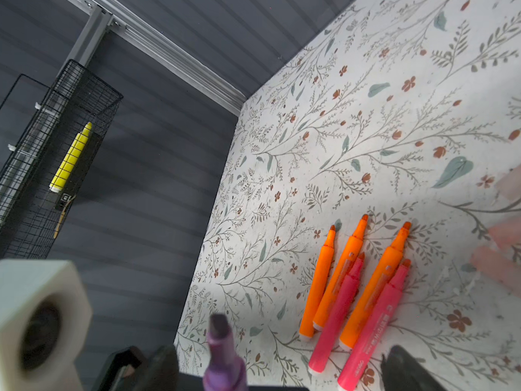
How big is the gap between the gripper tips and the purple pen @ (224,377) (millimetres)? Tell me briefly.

Looks like 29 millimetres.

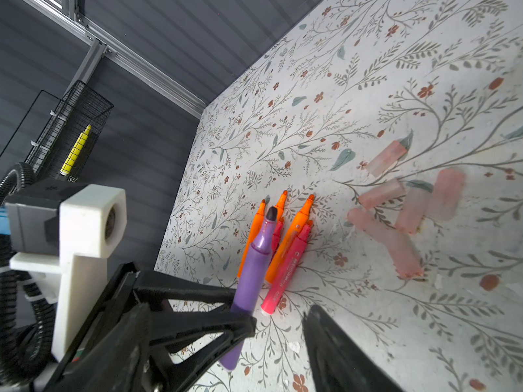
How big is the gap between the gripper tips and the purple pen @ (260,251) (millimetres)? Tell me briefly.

Looks like 42 millimetres.

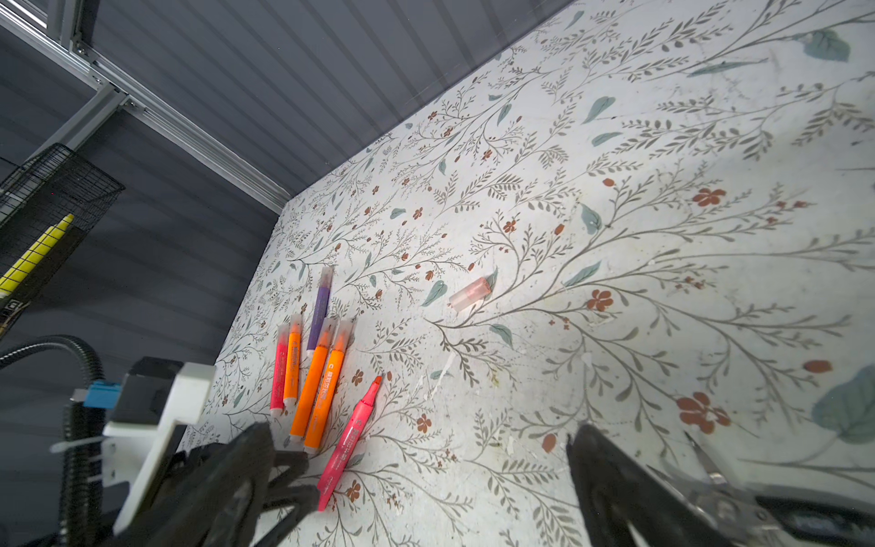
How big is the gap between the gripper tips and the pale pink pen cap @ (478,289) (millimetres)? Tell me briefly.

Looks like 178 millimetres.

